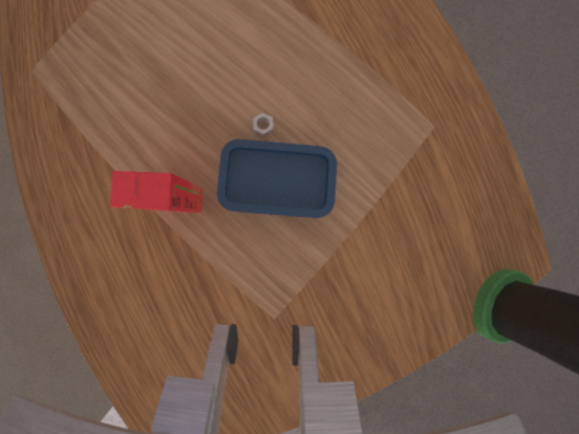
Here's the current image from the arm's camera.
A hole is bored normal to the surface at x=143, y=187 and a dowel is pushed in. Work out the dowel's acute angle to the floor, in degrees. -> 90
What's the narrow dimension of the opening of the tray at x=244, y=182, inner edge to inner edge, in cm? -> 5.2
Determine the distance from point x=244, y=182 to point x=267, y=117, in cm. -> 6.8
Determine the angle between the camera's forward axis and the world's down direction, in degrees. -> 4
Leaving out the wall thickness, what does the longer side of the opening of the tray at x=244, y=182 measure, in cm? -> 9.5
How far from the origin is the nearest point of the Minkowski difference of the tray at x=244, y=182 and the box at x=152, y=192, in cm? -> 1.7
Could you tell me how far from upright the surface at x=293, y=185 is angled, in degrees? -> 90
